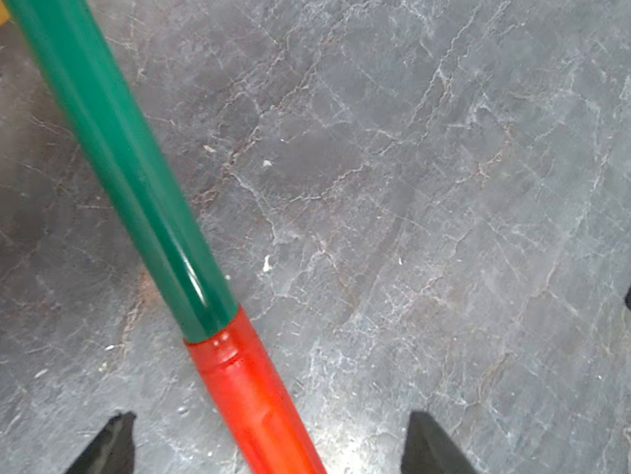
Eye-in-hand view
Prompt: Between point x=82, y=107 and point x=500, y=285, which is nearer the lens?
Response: Point x=82, y=107.

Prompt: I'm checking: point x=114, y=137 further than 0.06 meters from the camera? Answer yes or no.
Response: Yes.

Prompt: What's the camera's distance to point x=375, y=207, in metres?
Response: ~0.241 meters.

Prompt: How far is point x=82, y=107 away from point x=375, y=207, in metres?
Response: ~0.156 meters.

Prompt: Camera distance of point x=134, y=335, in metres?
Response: ~0.190 meters.

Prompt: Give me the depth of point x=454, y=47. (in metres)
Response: ~0.273 meters.

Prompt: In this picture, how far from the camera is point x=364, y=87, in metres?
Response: ~0.247 meters.

